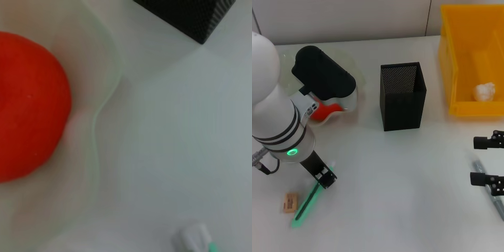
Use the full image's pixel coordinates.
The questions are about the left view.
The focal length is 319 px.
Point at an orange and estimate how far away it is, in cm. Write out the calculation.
Position in the image: (12, 105)
Edge pixels: (23, 37), (23, 176)
Size in pixels = 176 − 37 = 139 px
Physical size ≈ 7.8 cm
Distance = focal length × physical size / size in pixels = 319 × 7.8 / 139 = 17.9 cm
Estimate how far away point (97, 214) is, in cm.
20.2
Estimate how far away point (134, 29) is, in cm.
22.7
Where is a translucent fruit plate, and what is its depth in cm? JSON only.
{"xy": [82, 121], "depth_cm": 16.1}
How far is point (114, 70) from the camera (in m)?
0.171
